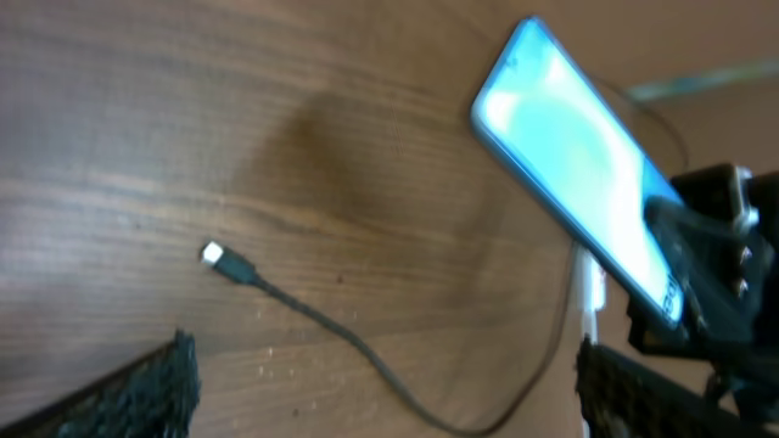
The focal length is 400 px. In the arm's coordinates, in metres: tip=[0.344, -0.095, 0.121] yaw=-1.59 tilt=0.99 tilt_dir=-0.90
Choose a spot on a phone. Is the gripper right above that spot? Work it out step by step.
Phone: at (548, 127)
Where the gripper would land: (165, 309)
Error right in the image ~ 0.094 m
Error up in the image ~ 0.082 m
Image right, in the arm's axes = (cos(yaw), sin(yaw)) = (cos(-1.59), sin(-1.59)) = (-0.019, -1.000)
Image up, in the arm's axes = (-sin(yaw), cos(yaw)) = (1.000, -0.019)
Move = error right * image right + error up * image up = 0.094 * (-0.019, -1.000) + 0.082 * (1.000, -0.019) = (0.080, -0.096) m
Target = tip + move = (0.344, -0.095) + (0.080, -0.096) = (0.424, -0.191) m
Length of the move = sqrt(0.080**2 + (-0.096)**2) = 0.125 m
Lined up (within 0.02 m)? 0.125 >= 0.02, so no
